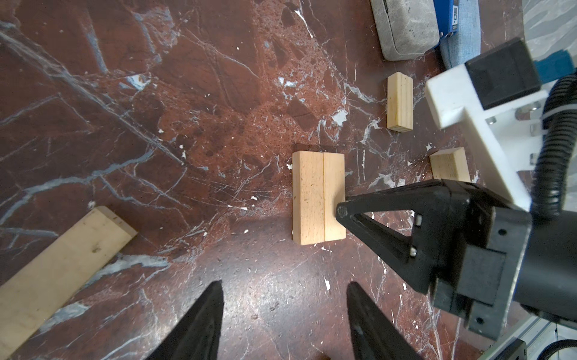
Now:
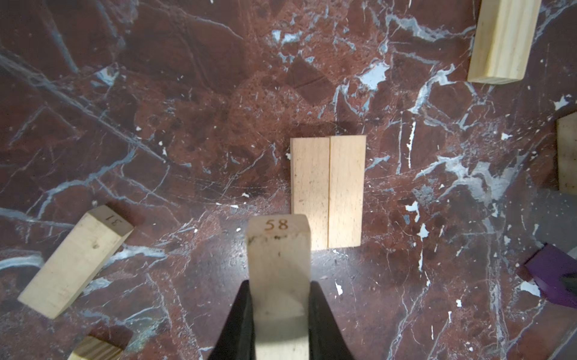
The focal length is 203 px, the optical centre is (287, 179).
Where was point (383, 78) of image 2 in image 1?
[345, 119]
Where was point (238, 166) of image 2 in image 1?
[249, 172]
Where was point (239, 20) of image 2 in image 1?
[256, 65]
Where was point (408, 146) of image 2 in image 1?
[362, 165]
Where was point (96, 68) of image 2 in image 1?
[127, 73]
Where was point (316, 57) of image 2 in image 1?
[306, 99]
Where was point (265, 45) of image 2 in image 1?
[273, 85]
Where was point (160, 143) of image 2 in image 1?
[181, 146]
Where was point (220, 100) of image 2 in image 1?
[238, 117]
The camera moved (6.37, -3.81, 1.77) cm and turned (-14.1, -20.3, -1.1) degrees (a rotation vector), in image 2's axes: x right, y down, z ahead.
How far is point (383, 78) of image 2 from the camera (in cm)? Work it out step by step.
Same point in image 1: (345, 119)
Lens distortion: small, but non-square pixels can throw off triangulation
Depth ≈ 14.3 cm
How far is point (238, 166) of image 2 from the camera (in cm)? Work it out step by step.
Same point in image 1: (249, 172)
Lens distortion: small
Without the rotation = (249, 172) rotated by (14.1, 20.3, 1.1) degrees = (323, 120)
Shift in x = 323 − 238 = 85 px
Pixels from centre = 323 − 287 = 36 px
Depth = (focal length × move right − pixels from centre × move ahead) / shift = (203 × 6.37 − 36 × 1.77) / 85 = (1293.11 − 63.72) / 85 = 1229.39 / 85 = 14.5 cm
